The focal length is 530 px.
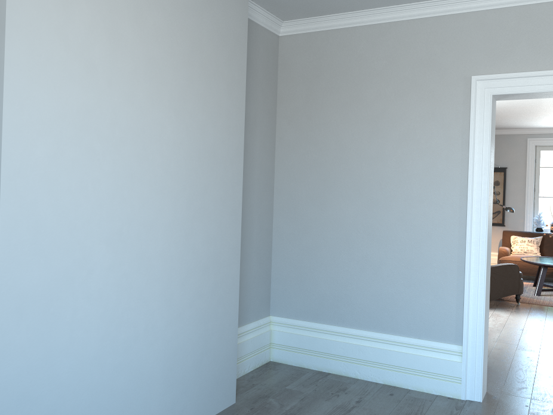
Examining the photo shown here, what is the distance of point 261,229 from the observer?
165 inches

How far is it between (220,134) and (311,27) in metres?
1.51

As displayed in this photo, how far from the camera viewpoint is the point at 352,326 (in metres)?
4.03

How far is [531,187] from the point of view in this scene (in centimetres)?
991

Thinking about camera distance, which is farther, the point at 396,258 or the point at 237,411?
the point at 396,258

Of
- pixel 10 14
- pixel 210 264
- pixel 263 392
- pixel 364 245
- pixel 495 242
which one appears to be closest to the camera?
pixel 10 14

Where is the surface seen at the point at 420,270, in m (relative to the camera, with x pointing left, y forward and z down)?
(-1.03, 3.78, 0.45)

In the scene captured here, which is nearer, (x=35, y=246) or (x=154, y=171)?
(x=35, y=246)

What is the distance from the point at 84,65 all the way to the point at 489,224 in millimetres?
2769

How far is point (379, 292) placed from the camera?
3924 millimetres

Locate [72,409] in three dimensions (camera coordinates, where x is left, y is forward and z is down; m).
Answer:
(0.88, 2.31, 0.87)

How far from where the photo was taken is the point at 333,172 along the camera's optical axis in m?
4.10

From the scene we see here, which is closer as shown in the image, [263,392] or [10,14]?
[10,14]

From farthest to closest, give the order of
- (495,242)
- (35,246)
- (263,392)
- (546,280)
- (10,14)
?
(495,242), (546,280), (263,392), (35,246), (10,14)

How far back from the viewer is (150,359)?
2.72 meters

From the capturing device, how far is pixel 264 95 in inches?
164

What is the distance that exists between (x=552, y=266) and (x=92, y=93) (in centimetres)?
702

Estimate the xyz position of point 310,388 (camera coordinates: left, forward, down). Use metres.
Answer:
(-0.24, 3.74, 1.27)

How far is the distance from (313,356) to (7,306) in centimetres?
261

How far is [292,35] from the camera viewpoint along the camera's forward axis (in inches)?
168

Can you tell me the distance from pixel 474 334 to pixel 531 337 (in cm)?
217

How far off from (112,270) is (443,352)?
237 centimetres

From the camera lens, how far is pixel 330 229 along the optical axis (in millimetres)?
4112
